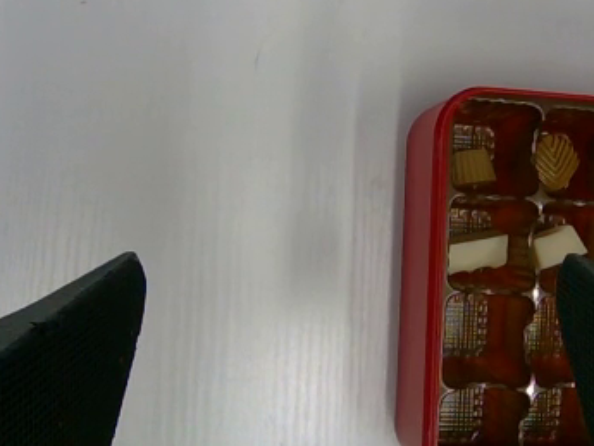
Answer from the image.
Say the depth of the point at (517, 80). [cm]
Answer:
About 34.1 centimetres.
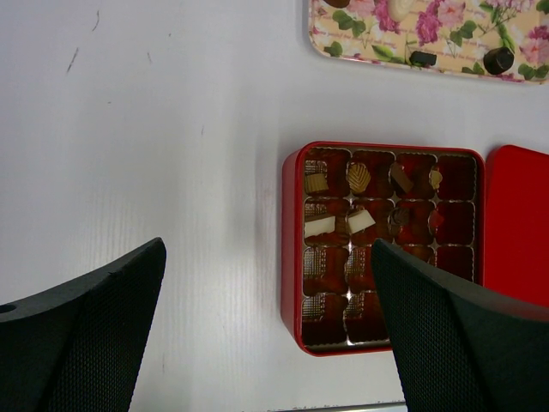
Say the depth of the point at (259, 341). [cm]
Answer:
About 32.9 centimetres.
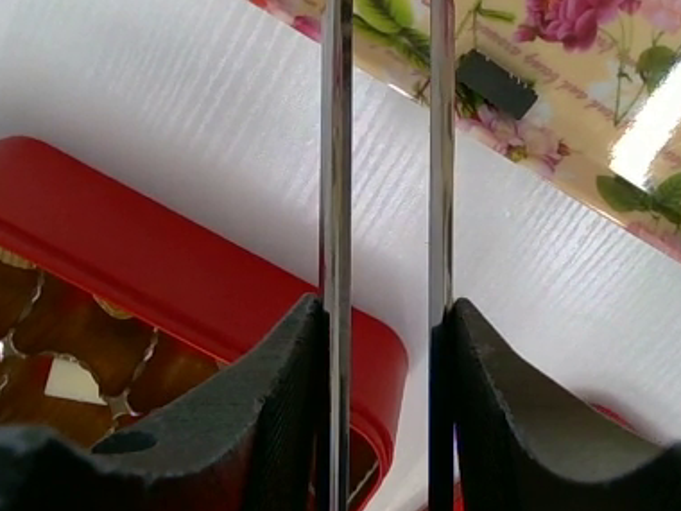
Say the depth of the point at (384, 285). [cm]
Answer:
About 26.6 centimetres.
